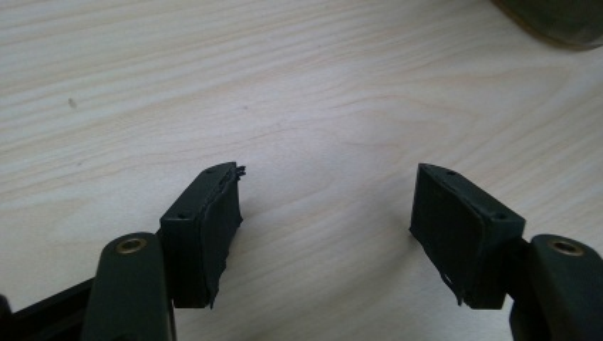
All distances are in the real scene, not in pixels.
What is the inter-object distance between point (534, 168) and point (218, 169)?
12.1 centimetres

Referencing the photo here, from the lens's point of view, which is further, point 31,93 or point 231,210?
point 31,93

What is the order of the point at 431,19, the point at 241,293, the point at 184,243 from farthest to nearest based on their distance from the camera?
the point at 431,19, the point at 241,293, the point at 184,243

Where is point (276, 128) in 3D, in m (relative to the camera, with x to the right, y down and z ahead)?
(-0.010, -0.017, 0.122)

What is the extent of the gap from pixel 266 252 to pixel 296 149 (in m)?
0.040

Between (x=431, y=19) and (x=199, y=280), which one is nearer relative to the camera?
(x=199, y=280)

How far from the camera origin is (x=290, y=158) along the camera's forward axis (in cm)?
11.7

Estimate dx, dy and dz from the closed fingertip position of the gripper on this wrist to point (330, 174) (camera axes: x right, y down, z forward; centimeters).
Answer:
(0.1, -0.6, 0.1)

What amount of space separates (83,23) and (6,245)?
10.3 cm

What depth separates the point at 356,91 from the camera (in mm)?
132

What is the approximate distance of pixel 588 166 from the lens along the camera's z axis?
123 millimetres

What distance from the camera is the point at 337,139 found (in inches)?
4.76

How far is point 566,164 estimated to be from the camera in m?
0.123

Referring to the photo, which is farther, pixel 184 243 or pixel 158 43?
pixel 158 43

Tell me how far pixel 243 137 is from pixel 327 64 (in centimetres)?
5.1

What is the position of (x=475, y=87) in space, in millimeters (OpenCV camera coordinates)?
(78, -37, 137)

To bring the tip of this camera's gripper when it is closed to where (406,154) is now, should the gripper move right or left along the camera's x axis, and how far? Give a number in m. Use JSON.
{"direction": "right", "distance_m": 0.031}

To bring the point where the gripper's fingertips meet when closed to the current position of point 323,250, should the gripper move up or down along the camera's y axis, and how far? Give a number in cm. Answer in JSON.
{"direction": "down", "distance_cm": 1.9}

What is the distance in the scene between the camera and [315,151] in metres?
0.118

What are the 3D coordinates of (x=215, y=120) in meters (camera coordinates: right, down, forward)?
(-0.035, -0.020, 0.124)

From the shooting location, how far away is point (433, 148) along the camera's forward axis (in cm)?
12.3

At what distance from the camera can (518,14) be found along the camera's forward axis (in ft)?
0.517

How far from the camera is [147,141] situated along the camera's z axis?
0.392 feet

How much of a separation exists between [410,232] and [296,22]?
0.362ft

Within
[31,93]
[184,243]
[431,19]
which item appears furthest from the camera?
[431,19]

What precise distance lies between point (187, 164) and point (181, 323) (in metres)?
0.054

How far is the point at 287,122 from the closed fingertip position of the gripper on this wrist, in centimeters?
3.2
